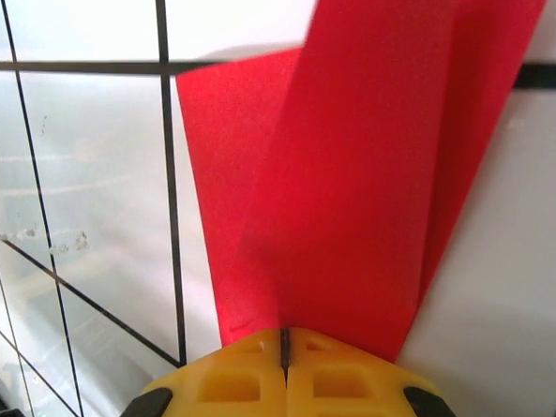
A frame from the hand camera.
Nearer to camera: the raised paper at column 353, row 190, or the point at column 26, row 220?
the raised paper at column 353, row 190
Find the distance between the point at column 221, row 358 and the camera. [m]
roughly 0.074 metres
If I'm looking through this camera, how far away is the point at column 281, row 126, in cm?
roughly 7.1 centimetres
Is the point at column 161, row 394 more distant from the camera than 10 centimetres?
no
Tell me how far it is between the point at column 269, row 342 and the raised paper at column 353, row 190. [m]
roughly 0.039 metres
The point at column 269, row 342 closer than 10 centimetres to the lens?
yes
